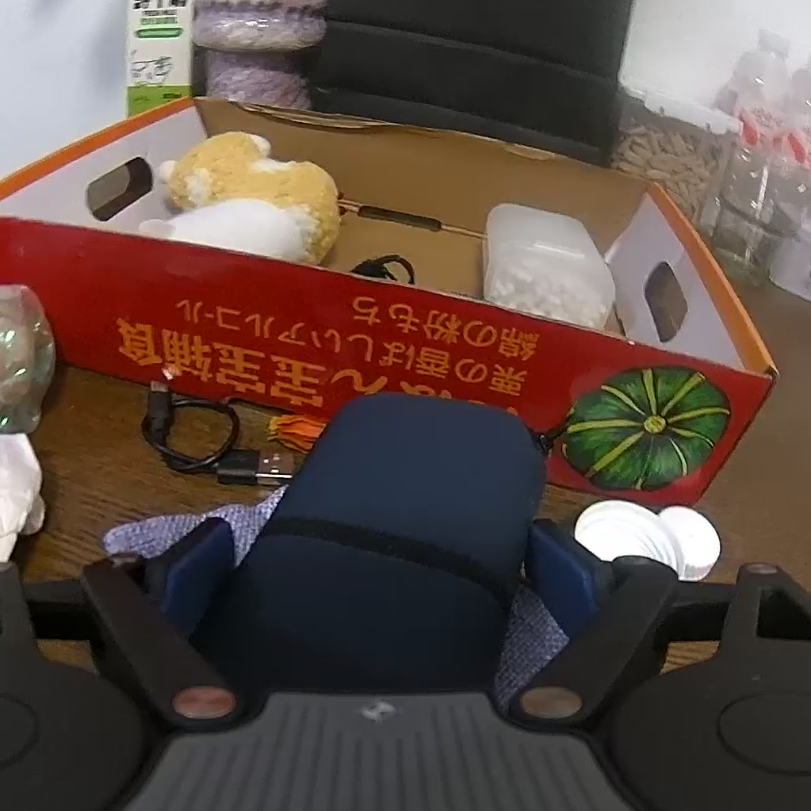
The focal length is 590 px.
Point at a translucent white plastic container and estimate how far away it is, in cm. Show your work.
Pixel: (544, 266)
Edge pixels: (484, 249), (612, 280)
Apparent size = sqrt((612 - 484)**2 + (280 - 249)**2) = 132 px
Actual size ~ 7.0 cm
Depth = focal length * actual size / apparent size = 590 * 7.0 / 132 = 31.3 cm
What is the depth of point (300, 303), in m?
0.191
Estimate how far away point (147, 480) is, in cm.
19.8
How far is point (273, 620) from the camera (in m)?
0.116
